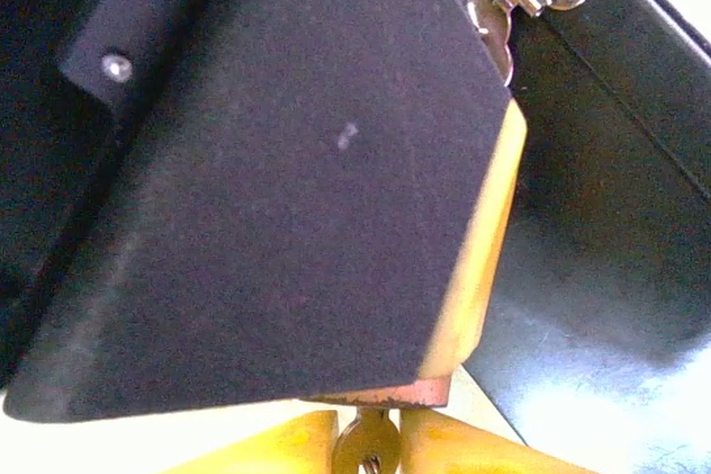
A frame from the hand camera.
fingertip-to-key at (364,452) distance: 1 centimeter
